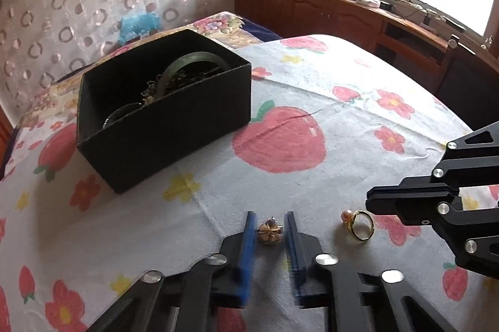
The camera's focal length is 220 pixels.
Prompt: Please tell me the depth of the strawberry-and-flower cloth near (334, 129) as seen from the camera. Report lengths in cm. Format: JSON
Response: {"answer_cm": 18.6}

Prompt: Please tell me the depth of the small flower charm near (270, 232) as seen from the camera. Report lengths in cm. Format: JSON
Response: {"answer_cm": 12.0}

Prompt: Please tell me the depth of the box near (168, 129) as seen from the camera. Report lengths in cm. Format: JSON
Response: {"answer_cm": 12.9}

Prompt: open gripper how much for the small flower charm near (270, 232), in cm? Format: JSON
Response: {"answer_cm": 1.4}

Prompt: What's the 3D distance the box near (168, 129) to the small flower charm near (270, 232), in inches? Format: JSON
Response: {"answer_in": 3.6}

